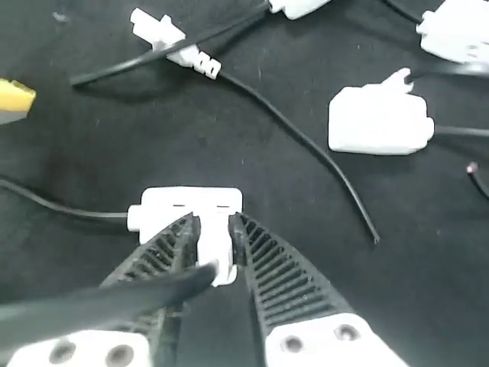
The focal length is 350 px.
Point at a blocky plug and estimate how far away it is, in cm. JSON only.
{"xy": [378, 119], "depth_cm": 17.7}
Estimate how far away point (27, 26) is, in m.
0.201
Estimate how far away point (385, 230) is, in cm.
19.0
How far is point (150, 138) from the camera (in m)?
0.193
